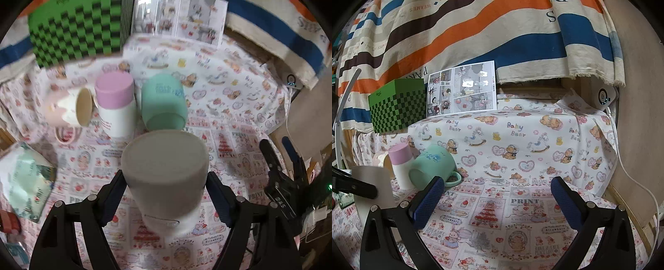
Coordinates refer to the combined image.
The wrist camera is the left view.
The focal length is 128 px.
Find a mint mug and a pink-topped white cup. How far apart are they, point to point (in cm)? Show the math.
Mint mug: at (164, 104), depth ~ 20.0 cm
Pink-topped white cup: at (116, 104), depth ~ 18.4 cm
Gap across the image ~ 7.4 cm
Depth gap = 20.0 - 18.4 = 1.6 cm
Total distance = sqrt(gap across the image**2 + depth gap**2) = sqrt(7.4**2 + 1.6**2) = 7.6 cm
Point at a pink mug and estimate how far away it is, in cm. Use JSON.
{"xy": [68, 108], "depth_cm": 17.7}
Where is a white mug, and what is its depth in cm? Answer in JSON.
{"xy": [166, 177], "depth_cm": 8.8}
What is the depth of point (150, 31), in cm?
21.1
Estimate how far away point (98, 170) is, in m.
0.203
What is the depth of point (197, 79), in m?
0.240
